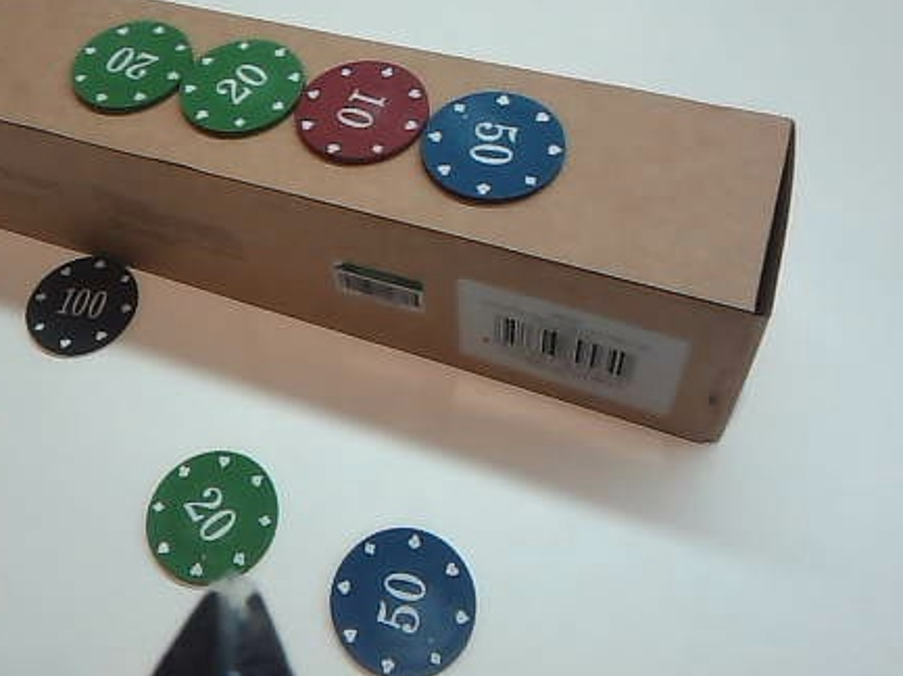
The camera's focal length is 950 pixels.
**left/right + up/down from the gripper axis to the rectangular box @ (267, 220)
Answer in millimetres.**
Move the gripper 10 millimeters left and 59 millimeters down.

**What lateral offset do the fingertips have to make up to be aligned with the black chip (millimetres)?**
My estimate is 77 millimeters left.

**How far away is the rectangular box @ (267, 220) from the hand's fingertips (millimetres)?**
Around 180 millimeters, I'd say.

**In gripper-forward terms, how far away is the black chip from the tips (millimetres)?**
200 millimeters.

